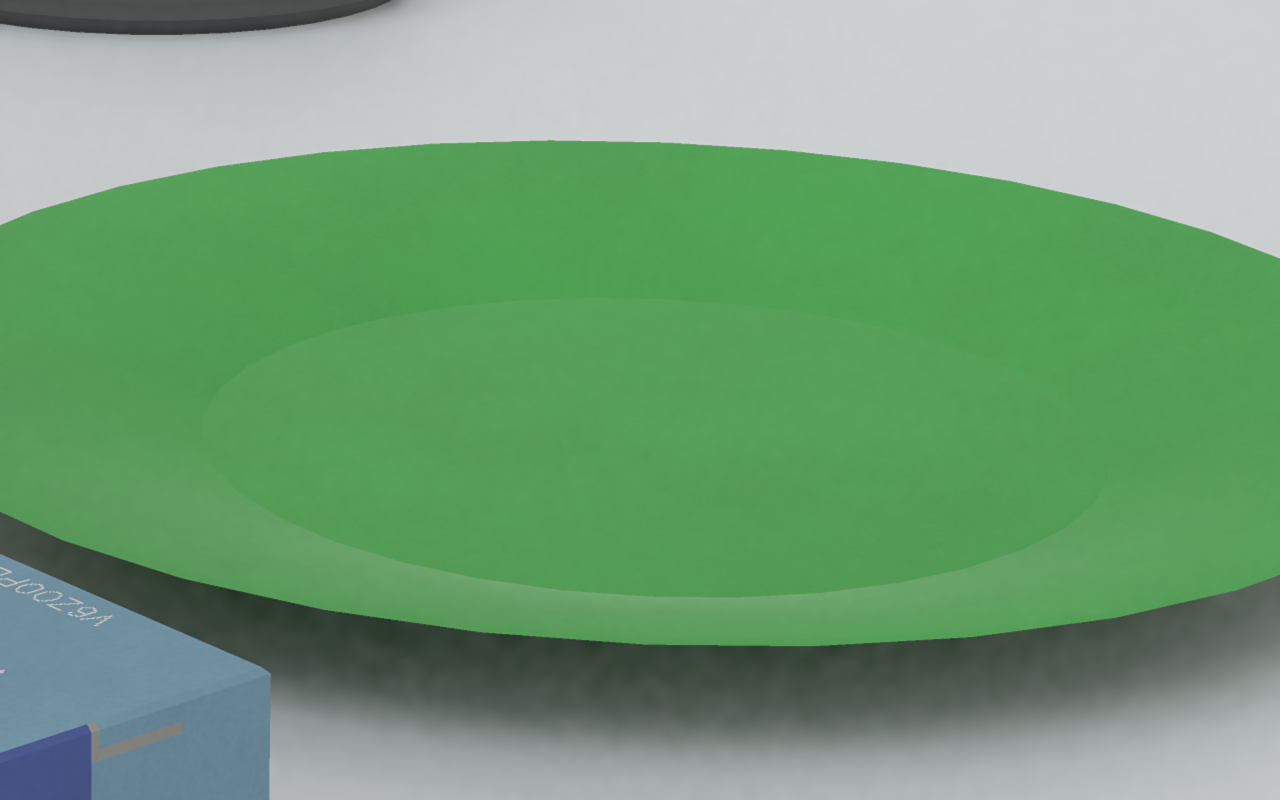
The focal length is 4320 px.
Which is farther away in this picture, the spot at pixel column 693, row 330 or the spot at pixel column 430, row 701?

spot at pixel column 693, row 330

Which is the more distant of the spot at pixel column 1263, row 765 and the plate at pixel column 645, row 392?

plate at pixel column 645, row 392

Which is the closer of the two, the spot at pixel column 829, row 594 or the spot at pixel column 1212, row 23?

spot at pixel column 829, row 594

